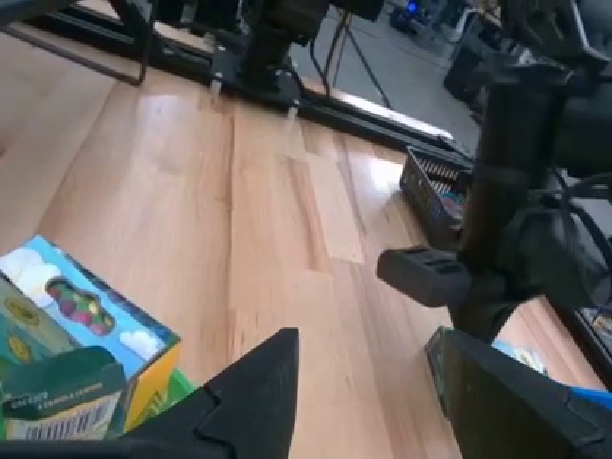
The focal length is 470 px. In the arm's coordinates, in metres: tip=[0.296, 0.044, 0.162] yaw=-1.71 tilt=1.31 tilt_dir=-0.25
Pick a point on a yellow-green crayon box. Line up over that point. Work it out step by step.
Yellow-green crayon box: at (62, 313)
Spot straight below the gripper: below the picture
Gap right in the picture: about -0.089 m
Gap up in the picture: about 0.052 m
Picture right, in the arm's axes = (cos(yaw), sin(yaw)) = (cos(-1.71), sin(-1.71)) = (-0.139, -0.990)
Picture up, in the arm's axes = (-sin(yaw), cos(yaw)) = (0.990, -0.139)
Move = gap right * picture right + gap up * picture up = -0.089 * (-0.139, -0.990) + 0.052 * (0.990, -0.139) = (0.064, 0.081) m
Target = tip + move = (0.296, 0.044) + (0.064, 0.081) = (0.360, 0.125) m
Distance to move = sqrt(0.064^2 + 0.081^2) = 0.103 m
Lined up before moving (within 0.02 m)? 0.103 >= 0.02, so no
